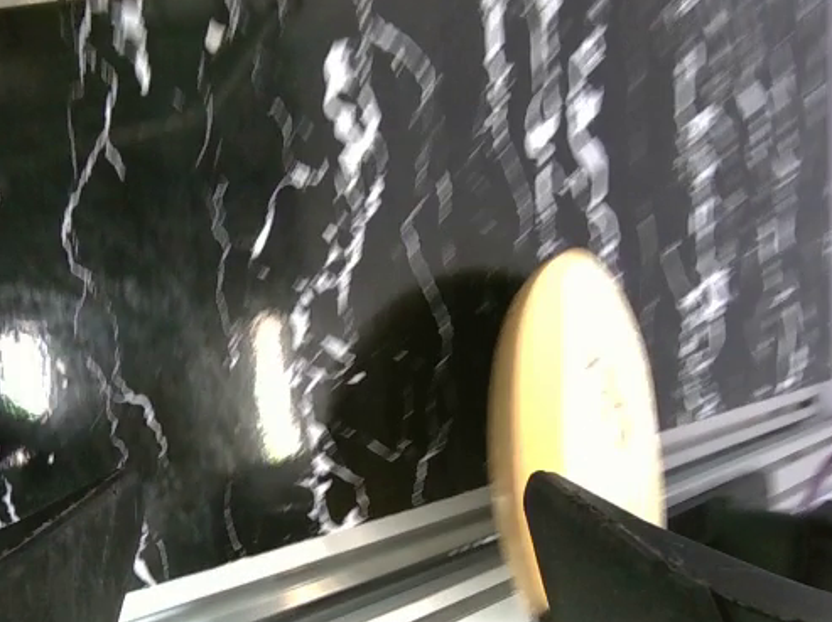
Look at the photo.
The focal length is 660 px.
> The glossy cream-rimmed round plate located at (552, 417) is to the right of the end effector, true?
yes
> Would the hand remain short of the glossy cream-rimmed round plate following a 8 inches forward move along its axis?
no
